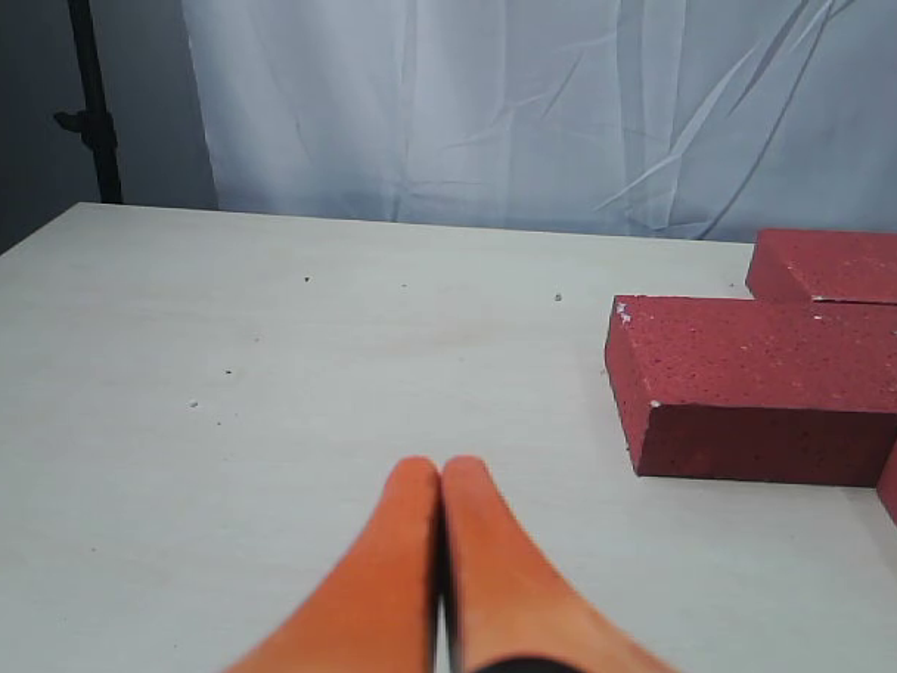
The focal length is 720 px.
From the fingertips, the distance to the red brick at pixel column 766, row 391 comes to 0.319 m.
